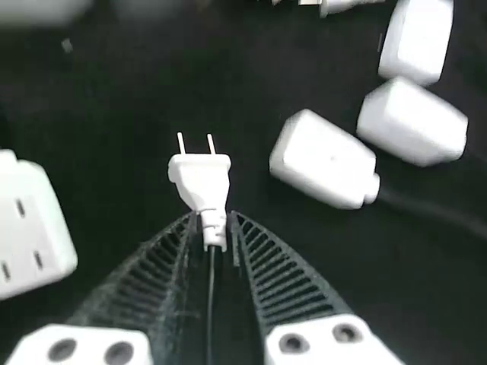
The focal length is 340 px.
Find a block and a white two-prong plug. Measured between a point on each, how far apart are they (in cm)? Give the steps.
Block: at (30, 229), depth ≈ 13.5 cm
White two-prong plug: at (199, 179), depth ≈ 12.7 cm
Offset across the image ≈ 6.9 cm
Depth offset = 13.5 - 12.7 = 0.8 cm
Total distance = sqrt(offset across the image^2 + depth offset^2) = sqrt(6.9^2 + 0.8^2) = 6.9 cm
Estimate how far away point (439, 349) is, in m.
0.192
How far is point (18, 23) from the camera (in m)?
0.161
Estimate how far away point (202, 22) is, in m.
0.184
